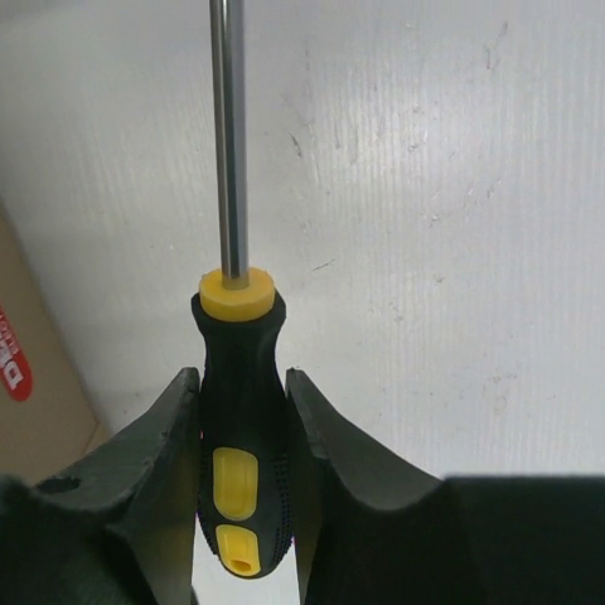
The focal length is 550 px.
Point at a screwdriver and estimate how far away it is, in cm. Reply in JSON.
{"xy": [236, 303], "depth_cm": 11.5}
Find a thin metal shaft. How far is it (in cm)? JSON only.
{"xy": [228, 63], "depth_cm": 10.2}
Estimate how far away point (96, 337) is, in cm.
33.3
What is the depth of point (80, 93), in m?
0.275
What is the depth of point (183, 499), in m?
0.099
